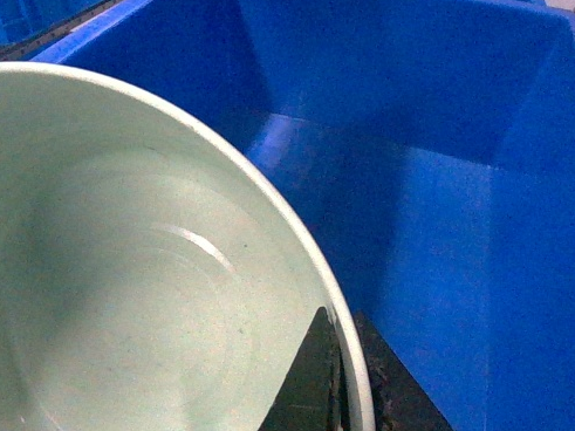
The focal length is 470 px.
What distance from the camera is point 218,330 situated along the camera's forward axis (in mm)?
117

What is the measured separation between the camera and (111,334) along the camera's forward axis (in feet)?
0.409

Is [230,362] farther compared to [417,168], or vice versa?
[417,168]

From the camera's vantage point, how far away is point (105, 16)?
0.323 metres

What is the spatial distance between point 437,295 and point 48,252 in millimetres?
330

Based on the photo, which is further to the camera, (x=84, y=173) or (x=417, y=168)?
(x=417, y=168)

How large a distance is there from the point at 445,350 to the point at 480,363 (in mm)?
26

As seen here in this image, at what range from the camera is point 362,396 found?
76 mm

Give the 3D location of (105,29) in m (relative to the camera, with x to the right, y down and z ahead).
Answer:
(-0.121, -0.124, 0.315)

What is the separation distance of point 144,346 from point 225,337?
0.93 inches

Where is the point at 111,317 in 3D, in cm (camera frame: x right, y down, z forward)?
(-4.6, 2.7, 12.4)

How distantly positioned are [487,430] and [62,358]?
0.286m

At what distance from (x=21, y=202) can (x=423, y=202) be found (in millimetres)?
404

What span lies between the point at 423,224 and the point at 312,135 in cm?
16.6

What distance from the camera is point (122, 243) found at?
0.120m

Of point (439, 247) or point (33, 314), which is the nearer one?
point (33, 314)

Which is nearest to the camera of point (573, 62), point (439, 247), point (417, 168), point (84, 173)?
point (84, 173)

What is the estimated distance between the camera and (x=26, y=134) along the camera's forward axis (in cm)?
9.7

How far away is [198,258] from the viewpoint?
116 millimetres

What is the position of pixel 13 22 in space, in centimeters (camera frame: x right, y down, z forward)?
(-38.0, -26.7, 65.5)

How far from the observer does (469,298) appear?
38.7cm

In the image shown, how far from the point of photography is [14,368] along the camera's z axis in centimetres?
12.3

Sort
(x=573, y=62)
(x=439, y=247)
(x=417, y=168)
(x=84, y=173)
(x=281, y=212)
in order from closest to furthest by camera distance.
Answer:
(x=281, y=212)
(x=84, y=173)
(x=573, y=62)
(x=439, y=247)
(x=417, y=168)
